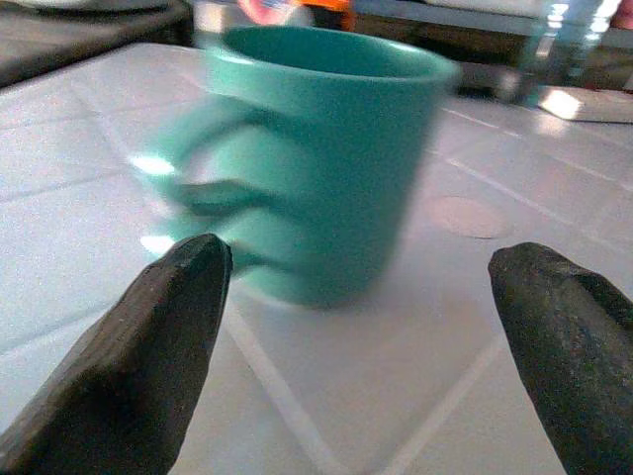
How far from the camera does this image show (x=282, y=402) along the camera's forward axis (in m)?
0.129

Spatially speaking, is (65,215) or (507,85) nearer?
(65,215)

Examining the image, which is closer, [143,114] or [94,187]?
[94,187]

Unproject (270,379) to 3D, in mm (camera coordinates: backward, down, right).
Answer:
(-135, 50, -16)

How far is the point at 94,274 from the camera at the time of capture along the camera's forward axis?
0.546ft

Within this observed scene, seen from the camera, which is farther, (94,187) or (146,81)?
(146,81)

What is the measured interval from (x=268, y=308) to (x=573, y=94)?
1.517ft

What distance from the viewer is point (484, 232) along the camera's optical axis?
0.231 meters

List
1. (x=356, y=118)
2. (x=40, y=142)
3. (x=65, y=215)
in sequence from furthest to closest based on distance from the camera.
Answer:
1. (x=40, y=142)
2. (x=65, y=215)
3. (x=356, y=118)

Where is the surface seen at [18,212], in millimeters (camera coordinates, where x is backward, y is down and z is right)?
(-196, -10, -146)

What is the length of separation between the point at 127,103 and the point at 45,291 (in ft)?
0.763

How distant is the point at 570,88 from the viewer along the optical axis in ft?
1.540

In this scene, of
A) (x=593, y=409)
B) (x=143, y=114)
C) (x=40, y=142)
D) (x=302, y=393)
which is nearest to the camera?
(x=593, y=409)

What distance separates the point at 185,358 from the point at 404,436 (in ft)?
0.271

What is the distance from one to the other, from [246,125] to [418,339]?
10.3 cm

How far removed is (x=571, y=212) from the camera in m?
0.264

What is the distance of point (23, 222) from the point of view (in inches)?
7.48

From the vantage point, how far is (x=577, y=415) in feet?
0.225

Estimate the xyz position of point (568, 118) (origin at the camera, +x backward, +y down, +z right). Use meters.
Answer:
(-0.444, -0.126, 0.280)

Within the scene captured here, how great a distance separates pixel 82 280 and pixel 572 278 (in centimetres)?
16.9

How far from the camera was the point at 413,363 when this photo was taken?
0.483ft

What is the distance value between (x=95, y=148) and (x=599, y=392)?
287 millimetres

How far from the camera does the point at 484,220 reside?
0.793 ft
